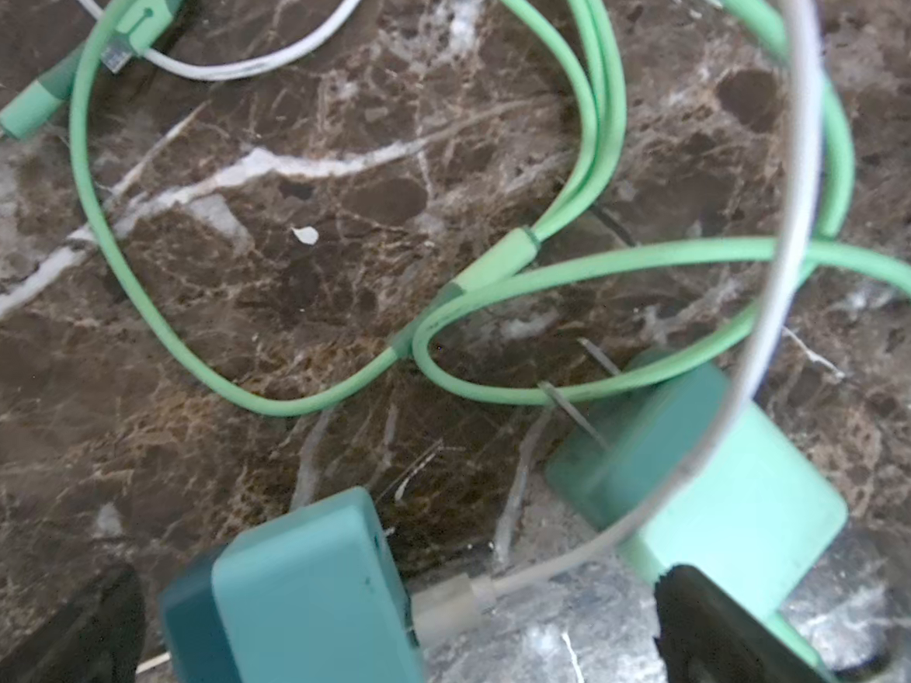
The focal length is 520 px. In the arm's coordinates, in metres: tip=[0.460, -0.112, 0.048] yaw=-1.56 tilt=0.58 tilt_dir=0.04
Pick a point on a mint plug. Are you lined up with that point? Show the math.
Mint plug: at (711, 493)
Spot straight below the gripper: (398, 563)
Gap right in the image ≈ 0.064 m
Gap up in the image ≈ 0.014 m
Image right, in the arm's axes = (cos(yaw), sin(yaw)) = (cos(-1.56), sin(-1.56)) = (0.011, -1.000)
Image up, in the arm's axes = (-sin(yaw), cos(yaw)) = (1.000, 0.011)
Move = gap right * image right + gap up * image up = 0.064 * (0.011, -1.000) + 0.014 * (1.000, 0.011) = (0.015, -0.064) m
New position = tip + move = (0.460, -0.112) + (0.015, -0.064) = (0.475, -0.176) m
Length of the move = sqrt(0.015^2 + (-0.064)^2) = 0.066 m
Lined up (within 0.02 m)? 0.066 >= 0.02, so no
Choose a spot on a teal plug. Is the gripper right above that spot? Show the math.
Teal plug: at (301, 629)
Spot straight below the gripper: (398, 563)
Gap right in the image ≈ -0.019 m
Gap up in the image ≈ -0.010 m
Image right, in the arm's axes = (cos(yaw), sin(yaw)) = (cos(-1.56), sin(-1.56)) = (0.011, -1.000)
Image up, in the arm's axes = (-sin(yaw), cos(yaw)) = (1.000, 0.011)
Move = gap right * image right + gap up * image up = -0.019 * (0.011, -1.000) + (-0.010) * (1.000, 0.011) = (-0.010, 0.019) m
New position = tip + move = (0.460, -0.112) + (-0.010, 0.019) = (0.450, -0.093) m
Length of the move = sqrt((-0.010)^2 + 0.019^2) = 0.021 m
Lined up (within 0.02 m)? 0.021 >= 0.02, so no
